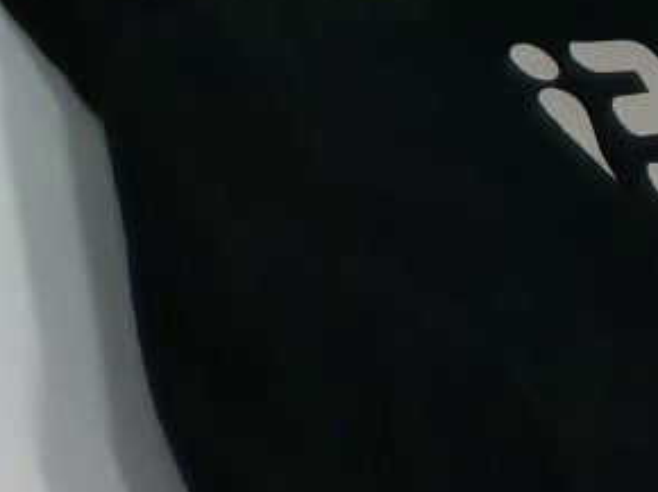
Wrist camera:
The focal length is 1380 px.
- How far is the spot at pixel 595,345 from me, looking through this camera? (in m) Just the number.
= 0.289
- Give me the direct distance from the spot at pixel 355,336 to the spot at pixel 595,345. (in m) Just the number.
= 0.060
- How far off is the spot at pixel 552,44 from whoever took this picture? (in m) Just the number.
= 0.355
- Where along the depth axis is the spot at pixel 402,221, counting from the camera? (in m) Just the number.
= 0.282
- Between the spot at pixel 262,37 and the spot at pixel 355,336, which is at greater depth?
= spot at pixel 262,37
- The spot at pixel 266,318 — depth? (in m) Just the number.
= 0.251
- Work out how far the spot at pixel 162,153 is from the spot at pixel 262,37. (in m) Just the number.
= 0.044
- Under 0.1 meters from the camera, the spot at pixel 162,153?
= no
